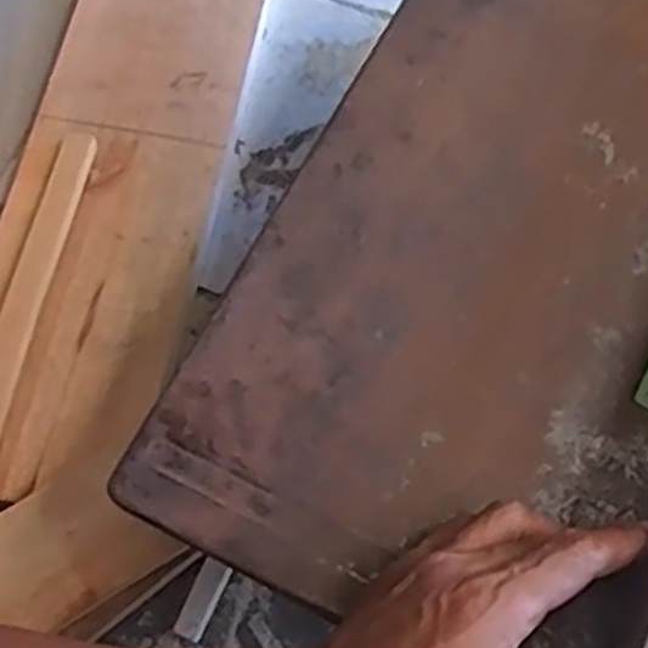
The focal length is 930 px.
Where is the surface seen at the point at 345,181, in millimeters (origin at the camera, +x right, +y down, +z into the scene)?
(11, -75, 497)

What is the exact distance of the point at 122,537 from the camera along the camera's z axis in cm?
59.3

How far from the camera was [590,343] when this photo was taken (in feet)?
1.487

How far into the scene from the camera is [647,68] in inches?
20.37

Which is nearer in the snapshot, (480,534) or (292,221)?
(480,534)

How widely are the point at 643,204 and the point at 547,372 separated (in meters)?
0.106

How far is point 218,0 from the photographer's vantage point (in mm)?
801

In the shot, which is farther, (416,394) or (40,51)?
(40,51)

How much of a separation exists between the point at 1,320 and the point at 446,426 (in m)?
0.356

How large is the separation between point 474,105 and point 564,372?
0.160 m

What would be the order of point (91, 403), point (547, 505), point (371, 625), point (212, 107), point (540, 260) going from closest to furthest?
point (371, 625) → point (547, 505) → point (540, 260) → point (91, 403) → point (212, 107)

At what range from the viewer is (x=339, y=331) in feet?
1.520

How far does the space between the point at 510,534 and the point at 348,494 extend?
0.269ft

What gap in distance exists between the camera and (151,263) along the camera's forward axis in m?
0.704

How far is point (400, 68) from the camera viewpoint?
52.1 cm

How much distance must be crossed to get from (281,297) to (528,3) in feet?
0.735

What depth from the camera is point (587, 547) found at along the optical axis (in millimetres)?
352

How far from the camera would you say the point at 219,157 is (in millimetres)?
750

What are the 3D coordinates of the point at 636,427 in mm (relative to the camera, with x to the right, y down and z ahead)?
(146, 49, 435)

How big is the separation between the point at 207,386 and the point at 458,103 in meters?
0.207

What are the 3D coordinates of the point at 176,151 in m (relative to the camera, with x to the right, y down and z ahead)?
(-0.117, -0.137, 0.746)

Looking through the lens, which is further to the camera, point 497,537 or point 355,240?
point 355,240

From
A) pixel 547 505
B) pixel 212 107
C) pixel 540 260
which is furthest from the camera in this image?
pixel 212 107
